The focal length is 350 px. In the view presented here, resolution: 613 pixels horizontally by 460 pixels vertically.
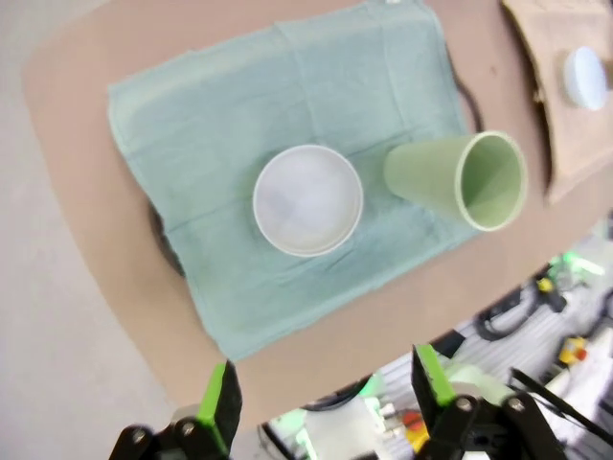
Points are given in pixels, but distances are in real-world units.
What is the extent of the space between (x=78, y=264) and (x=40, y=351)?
1.361ft

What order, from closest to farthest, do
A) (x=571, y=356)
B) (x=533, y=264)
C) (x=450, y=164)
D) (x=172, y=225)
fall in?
(x=450, y=164)
(x=172, y=225)
(x=533, y=264)
(x=571, y=356)

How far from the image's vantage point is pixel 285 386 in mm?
460

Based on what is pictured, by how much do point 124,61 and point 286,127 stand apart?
0.647 ft

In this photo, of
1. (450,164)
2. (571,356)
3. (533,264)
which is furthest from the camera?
(571,356)

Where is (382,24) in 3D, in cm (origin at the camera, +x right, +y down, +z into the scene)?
(10.3, -26.9, 37.4)

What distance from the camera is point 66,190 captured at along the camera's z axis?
315 millimetres

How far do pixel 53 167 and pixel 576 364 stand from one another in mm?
1472

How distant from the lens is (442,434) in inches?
3.16

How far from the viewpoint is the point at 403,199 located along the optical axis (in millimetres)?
430

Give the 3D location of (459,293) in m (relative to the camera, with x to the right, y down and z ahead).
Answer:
(0.259, 0.092, 0.524)

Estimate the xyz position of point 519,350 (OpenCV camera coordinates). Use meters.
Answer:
(0.707, 0.364, 0.928)

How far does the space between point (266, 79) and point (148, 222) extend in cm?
20.5

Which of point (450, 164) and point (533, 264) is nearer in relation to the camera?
point (450, 164)

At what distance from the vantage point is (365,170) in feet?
1.338

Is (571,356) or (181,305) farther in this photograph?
(571,356)

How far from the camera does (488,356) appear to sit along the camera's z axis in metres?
0.901

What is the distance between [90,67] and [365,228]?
0.377 metres

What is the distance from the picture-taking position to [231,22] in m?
0.331

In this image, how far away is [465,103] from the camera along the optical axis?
0.437 meters

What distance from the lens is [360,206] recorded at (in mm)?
379

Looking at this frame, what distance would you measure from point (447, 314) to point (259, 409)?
1.084ft
